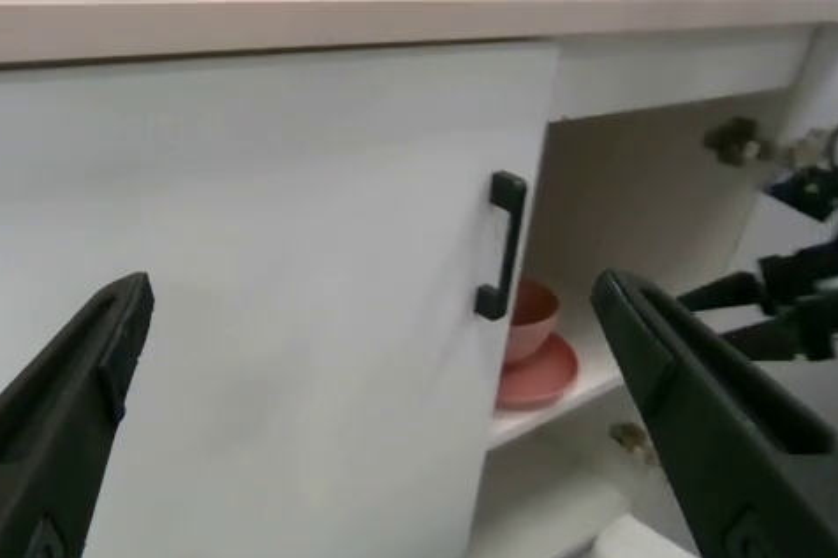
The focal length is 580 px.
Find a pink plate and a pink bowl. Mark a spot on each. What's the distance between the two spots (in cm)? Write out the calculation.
Pink plate: pixel (539, 377), depth ≈ 60.4 cm
Pink bowl: pixel (536, 305), depth ≈ 65.6 cm
Gap in the image plane ≈ 7.8 cm
Depth gap = 65.6 - 60.4 = 5.2 cm
Total distance = √(gap in the image plane² + depth gap²) = √(7.8² + 5.2²) = 9.4 cm
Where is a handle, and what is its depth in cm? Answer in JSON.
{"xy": [507, 185], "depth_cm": 35.5}
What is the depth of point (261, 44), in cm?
23.3
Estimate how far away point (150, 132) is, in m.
0.23
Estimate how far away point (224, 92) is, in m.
0.24
